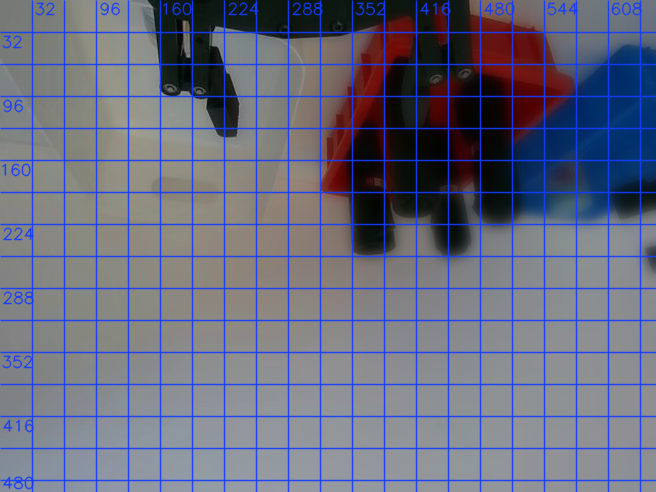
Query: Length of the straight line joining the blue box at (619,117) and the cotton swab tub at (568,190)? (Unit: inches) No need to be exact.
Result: about 6 inches
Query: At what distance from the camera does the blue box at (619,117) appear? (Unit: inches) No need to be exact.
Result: about 15 inches
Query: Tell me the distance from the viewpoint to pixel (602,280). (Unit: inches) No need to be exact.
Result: about 28 inches
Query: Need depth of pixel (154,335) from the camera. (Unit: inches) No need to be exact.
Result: about 19 inches
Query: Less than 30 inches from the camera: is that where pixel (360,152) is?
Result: yes
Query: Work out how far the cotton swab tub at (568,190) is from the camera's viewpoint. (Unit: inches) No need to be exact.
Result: about 20 inches
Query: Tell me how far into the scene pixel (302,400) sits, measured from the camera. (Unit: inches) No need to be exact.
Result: about 20 inches
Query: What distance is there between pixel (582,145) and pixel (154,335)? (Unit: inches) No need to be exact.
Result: about 21 inches
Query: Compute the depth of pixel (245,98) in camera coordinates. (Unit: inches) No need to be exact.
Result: about 18 inches
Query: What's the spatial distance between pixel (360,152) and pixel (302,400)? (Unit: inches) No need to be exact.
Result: about 12 inches
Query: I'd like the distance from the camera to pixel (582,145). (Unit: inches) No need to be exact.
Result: about 17 inches
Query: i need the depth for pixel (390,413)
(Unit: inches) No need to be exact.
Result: about 21 inches
